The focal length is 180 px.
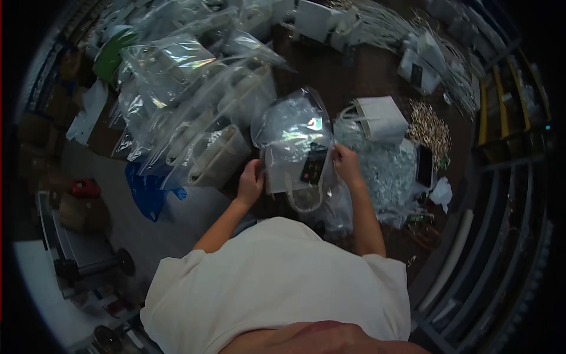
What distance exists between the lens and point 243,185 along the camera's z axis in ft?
1.533

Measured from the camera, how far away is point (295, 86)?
2.030 ft

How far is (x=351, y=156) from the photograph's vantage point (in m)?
0.451

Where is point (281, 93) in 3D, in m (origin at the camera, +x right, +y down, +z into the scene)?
(-0.005, -0.314, 0.626)

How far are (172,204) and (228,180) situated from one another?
1.050 metres

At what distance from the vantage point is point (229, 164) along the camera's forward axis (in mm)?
542

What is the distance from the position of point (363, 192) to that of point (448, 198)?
1.719 feet

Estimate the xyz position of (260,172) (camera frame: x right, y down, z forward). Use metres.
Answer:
(-0.062, -0.016, 0.512)

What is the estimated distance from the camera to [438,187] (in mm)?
527

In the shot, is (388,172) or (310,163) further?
(388,172)

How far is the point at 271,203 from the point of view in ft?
1.964

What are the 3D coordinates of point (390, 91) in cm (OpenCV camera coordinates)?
(46.1, -36.6, 60.7)

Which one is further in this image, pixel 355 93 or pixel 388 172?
pixel 355 93

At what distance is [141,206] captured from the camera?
1125mm

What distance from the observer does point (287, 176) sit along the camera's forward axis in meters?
0.484

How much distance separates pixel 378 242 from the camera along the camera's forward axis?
36.3 cm

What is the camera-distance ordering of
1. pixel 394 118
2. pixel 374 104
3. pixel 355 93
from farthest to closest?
pixel 355 93
pixel 374 104
pixel 394 118

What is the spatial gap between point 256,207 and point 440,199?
2.411 feet

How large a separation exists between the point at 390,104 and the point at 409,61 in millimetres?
293

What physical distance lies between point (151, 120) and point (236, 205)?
0.362 meters

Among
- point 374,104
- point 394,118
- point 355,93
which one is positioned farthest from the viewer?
point 355,93

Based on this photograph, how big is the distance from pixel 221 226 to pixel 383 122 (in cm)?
53.5

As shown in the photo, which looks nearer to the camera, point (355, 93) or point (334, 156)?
point (334, 156)
